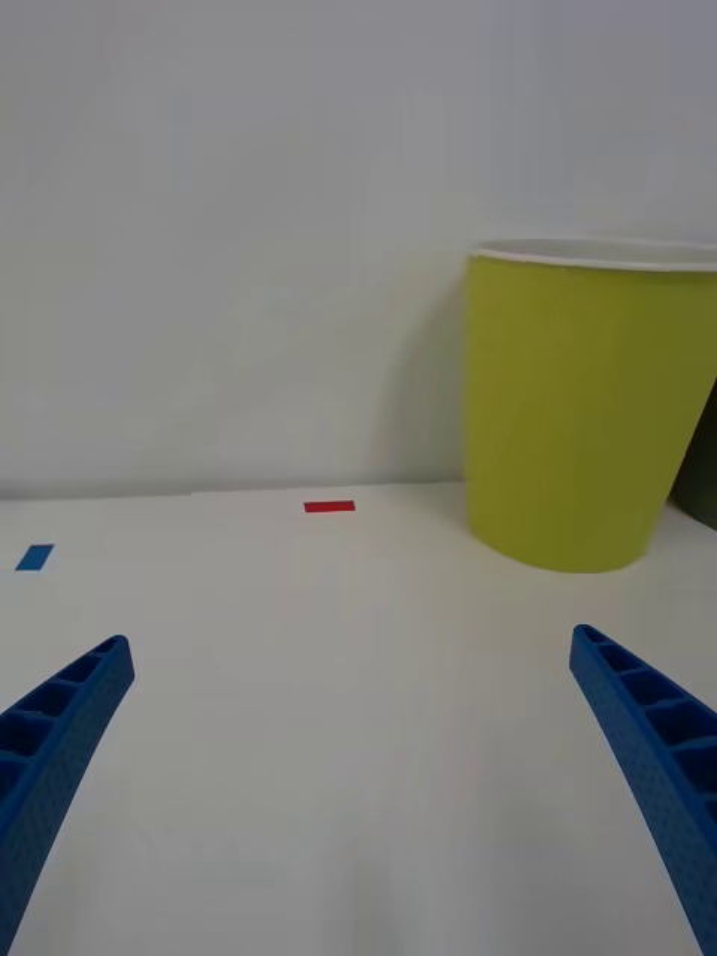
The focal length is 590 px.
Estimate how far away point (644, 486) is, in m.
0.426
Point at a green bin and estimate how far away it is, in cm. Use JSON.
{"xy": [584, 411], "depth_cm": 39.0}
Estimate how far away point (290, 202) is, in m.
0.476
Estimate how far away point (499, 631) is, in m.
0.393
